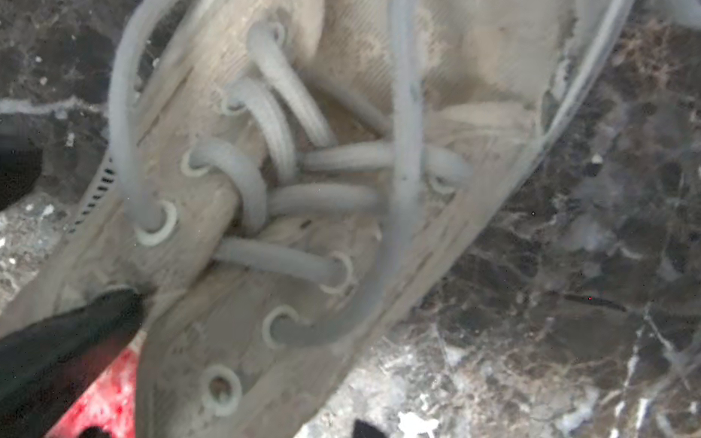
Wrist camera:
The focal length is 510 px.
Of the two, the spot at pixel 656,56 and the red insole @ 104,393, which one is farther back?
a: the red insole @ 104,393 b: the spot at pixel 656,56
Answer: b
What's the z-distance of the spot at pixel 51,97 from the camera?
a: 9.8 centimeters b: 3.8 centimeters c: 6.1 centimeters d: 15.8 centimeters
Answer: d
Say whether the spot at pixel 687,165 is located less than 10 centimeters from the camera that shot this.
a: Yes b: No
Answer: b
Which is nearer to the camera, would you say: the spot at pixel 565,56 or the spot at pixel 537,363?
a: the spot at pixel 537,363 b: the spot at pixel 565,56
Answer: b
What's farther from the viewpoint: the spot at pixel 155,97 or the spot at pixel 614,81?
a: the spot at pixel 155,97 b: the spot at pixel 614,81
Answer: b
